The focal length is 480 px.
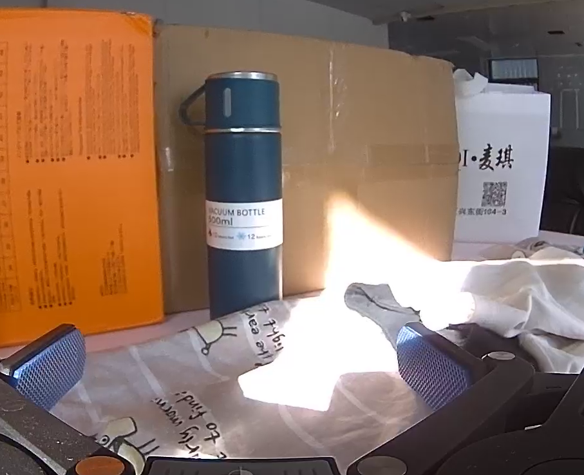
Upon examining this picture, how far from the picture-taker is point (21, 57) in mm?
316

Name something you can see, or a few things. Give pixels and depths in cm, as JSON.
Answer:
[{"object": "orange box", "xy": [48, 180], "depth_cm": 34.6}, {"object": "blue vacuum bottle", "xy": [243, 193], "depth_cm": 37.7}, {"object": "cardboard box", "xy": [370, 154], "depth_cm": 52.9}]

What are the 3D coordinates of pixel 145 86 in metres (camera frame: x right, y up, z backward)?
(-0.123, 0.128, -0.381)

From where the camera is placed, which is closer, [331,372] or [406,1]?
[331,372]

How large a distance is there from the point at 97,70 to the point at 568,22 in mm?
5887

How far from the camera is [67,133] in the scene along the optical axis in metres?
0.35

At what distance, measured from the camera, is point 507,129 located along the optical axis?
67.7 cm

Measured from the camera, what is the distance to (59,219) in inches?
14.00

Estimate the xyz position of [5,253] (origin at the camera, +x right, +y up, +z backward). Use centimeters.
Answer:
(-22.5, -1.5, -33.3)

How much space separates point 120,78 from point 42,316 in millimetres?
209

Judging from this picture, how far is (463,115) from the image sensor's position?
2.209 ft

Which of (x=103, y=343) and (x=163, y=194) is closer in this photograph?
(x=103, y=343)

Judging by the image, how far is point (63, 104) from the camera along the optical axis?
34.3cm

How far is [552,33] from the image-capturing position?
4.98m

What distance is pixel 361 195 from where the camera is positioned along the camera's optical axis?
530mm

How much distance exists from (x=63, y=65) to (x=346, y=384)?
0.32 metres

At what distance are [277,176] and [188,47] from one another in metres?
0.15

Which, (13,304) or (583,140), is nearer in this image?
(13,304)
